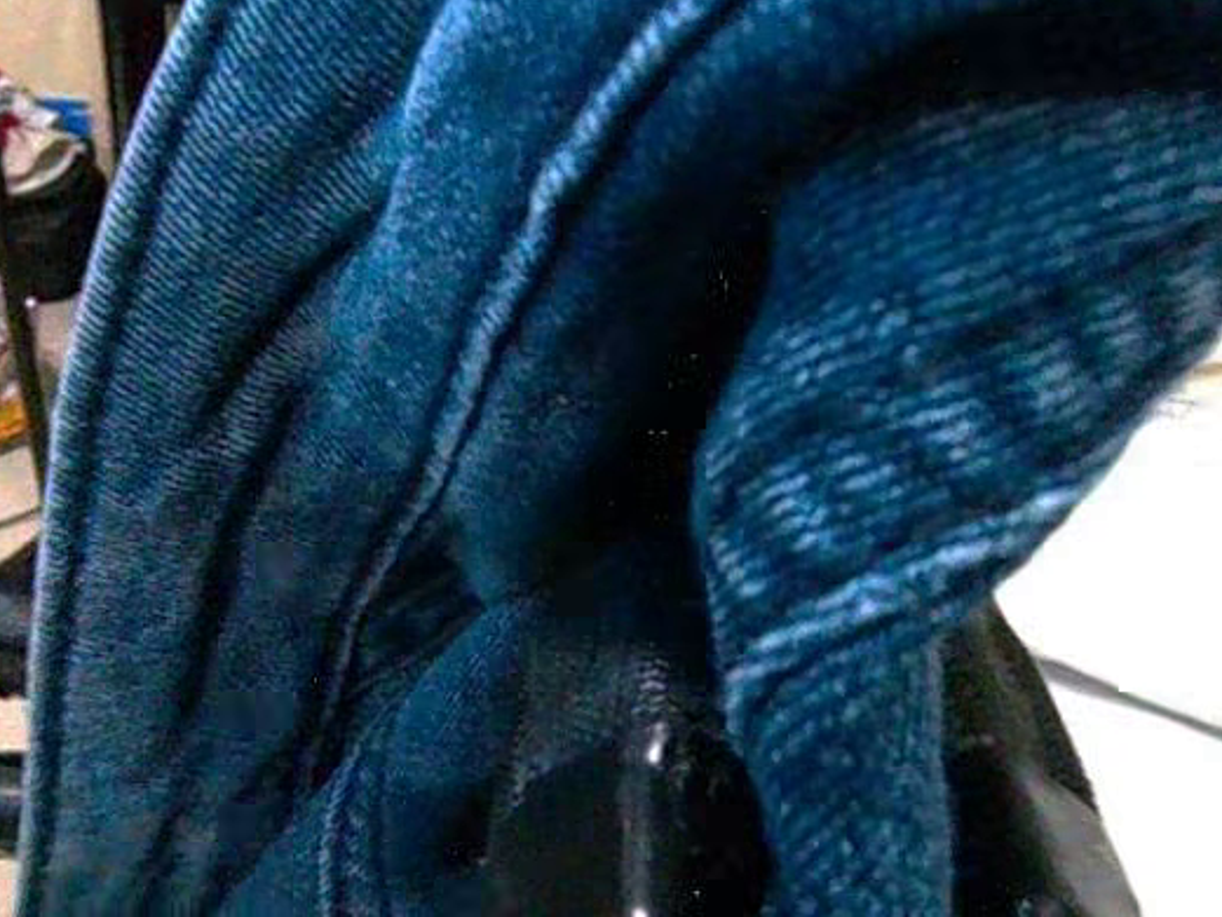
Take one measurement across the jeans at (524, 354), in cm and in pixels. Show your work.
Physical size ≈ 8.0 cm
Edge pixels: (71, 354), (1204, 354)
Size in the image = 1204 − 71 = 1133 px
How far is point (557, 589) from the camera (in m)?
0.075
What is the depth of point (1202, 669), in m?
0.262
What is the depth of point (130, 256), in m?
0.070
